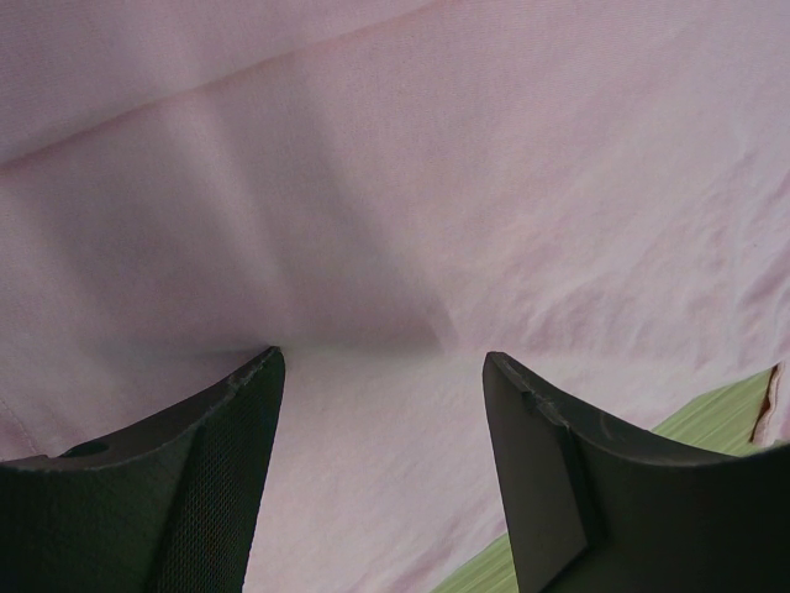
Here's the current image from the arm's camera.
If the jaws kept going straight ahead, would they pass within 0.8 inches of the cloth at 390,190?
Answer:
no
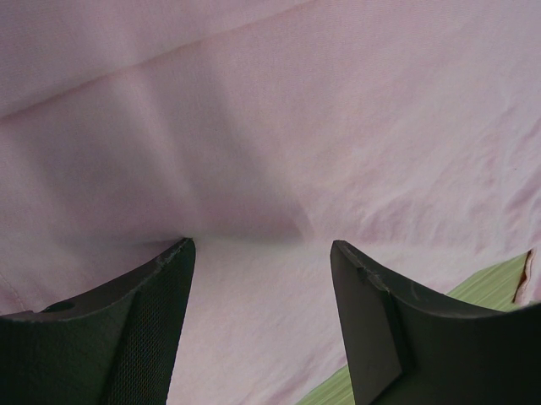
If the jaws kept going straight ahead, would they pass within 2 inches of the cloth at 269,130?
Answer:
yes
